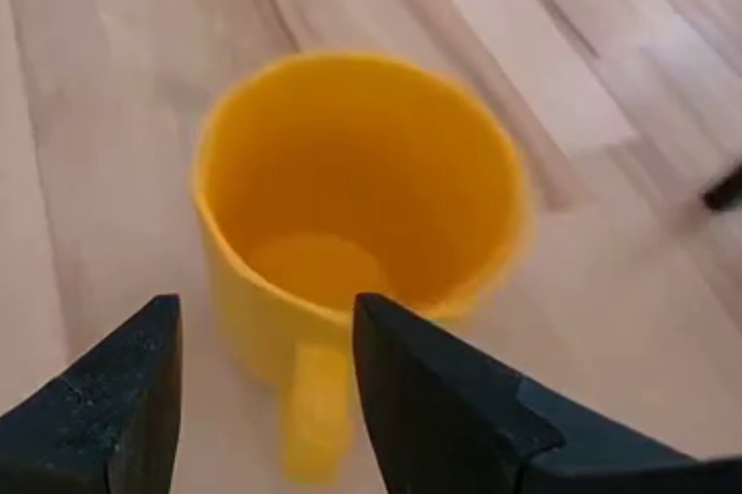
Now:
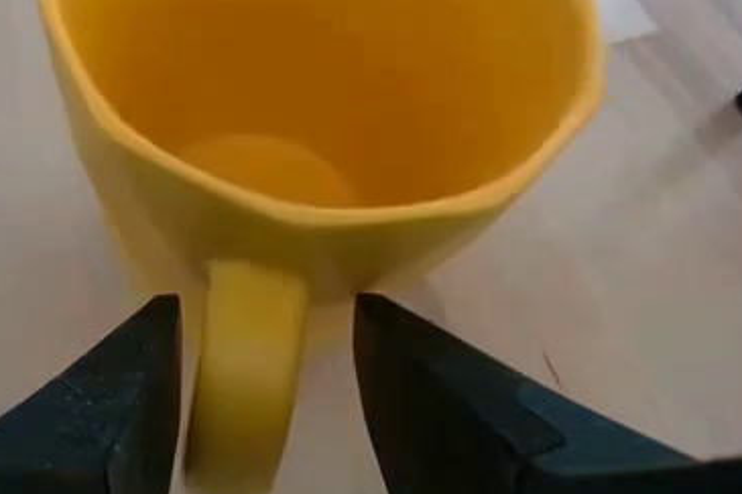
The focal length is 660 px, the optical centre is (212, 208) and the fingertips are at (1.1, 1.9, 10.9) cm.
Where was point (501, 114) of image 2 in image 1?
[470, 227]
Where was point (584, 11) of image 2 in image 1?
[515, 172]
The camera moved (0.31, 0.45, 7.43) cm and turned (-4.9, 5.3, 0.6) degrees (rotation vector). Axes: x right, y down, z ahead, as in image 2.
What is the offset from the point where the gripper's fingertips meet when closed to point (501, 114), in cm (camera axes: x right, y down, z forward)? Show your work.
In image 1: (470, 227)
Lens distortion: small
With the camera's turn undone = (470, 227) rotated by (4.9, -5.3, -0.6) degrees = (402, 168)
Shift in x = 402 - 501 = -99 px
Pixels from centre = 402 - 212 = 190 px
Depth = (focal length * move right - pixels from centre * move ahead) / shift = (660 * 0.31 - 190 * 7.43) / (-99) = (204.6 - 1411.7) / (-99) = -1207.1 / (-99) = 12.2 cm
Right of the camera = (x - centre x) * depth / focal length = (501 - 212) * 12.2 / 660 = 5.3 cm
Down from the camera = (y - centre y) * depth / focal length = (114 - 208) * 12.2 / 660 = -1.7 cm
From the fingertips = (right, down, depth) - fingertips = (5.3, -1.7, 12.2) - (1.1, 1.9, 10.9) = (4.2, -3.6, 1.3) cm
If I closed now, would that point be between the fingertips? no
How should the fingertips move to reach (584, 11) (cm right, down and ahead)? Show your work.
In image 1: (515, 172)
Lens distortion: small
With the camera's turn undone = (515, 172) rotated by (4.9, -5.3, -0.6) degrees = (445, 115)
Shift in x = 445 - 584 = -139 px
Pixels from centre = 445 - 212 = 233 px
Depth = (focal length * move right - pixels from centre * move ahead) / shift = (660 * 0.31 - 233 * 7.43) / (-139) = (204.6 - 1731.19) / (-139) = -1526.59 / (-139) = 11.0 cm
Right of the camera = (x - centre x) * depth / focal length = (584 - 212) * 11.0 / 660 = 6.2 cm
Down from the camera = (y - centre y) * depth / focal length = (11 - 208) * 11.0 / 660 = -3.3 cm
From the fingertips = (right, down, depth) - fingertips = (6.2, -3.3, 11.0) - (1.1, 1.9, 10.9) = (5.1, -5.2, 0.1) cm
If I closed now, would that point be between the fingertips? no
